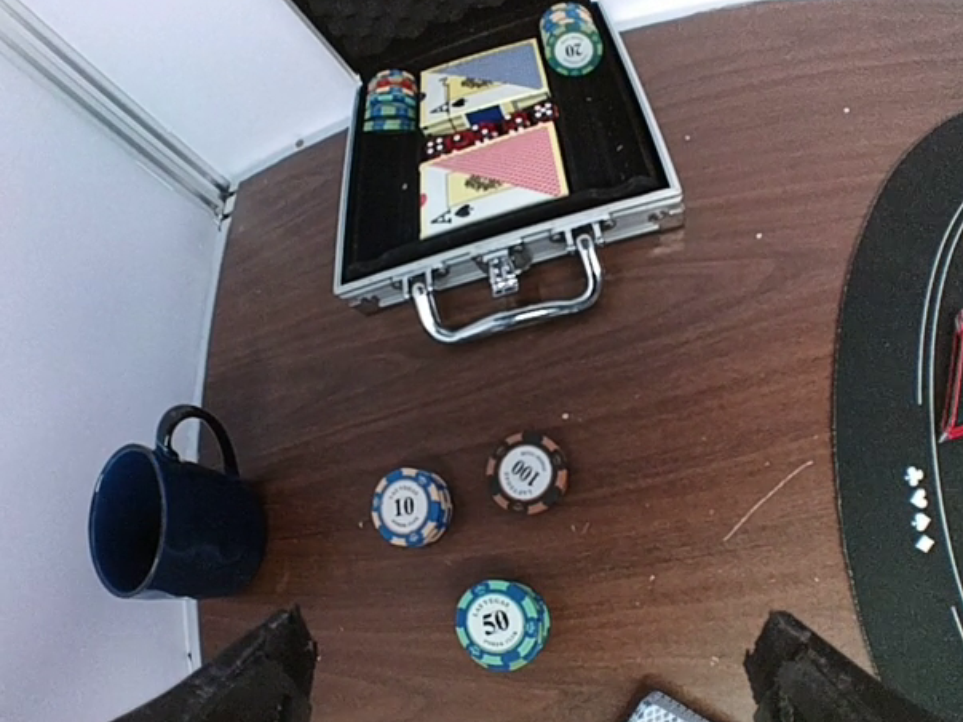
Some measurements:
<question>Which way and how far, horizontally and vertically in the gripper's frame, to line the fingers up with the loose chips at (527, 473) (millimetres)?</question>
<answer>Left: 1 millimetre; down: 64 millimetres.</answer>
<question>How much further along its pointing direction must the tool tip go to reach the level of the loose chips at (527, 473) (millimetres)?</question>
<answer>Around 150 millimetres.</answer>
